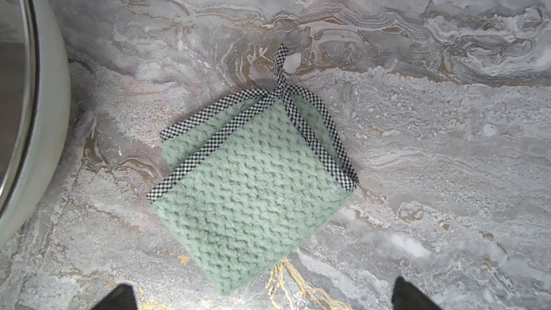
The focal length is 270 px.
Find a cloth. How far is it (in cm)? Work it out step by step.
Location: (252, 200)
Endpoints: (171, 231), (331, 116)
Apparent size = √((331 - 171)² + (231 - 116)²) = 197 px
True size ≈ 15.6 cm
Depth = focal length · true size / apparent size = 270 · 15.6 / 197 = 21.4 cm
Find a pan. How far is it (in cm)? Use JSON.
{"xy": [53, 109], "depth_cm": 18.7}
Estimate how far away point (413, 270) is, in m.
0.221
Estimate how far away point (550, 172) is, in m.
0.221
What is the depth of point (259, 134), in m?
0.217
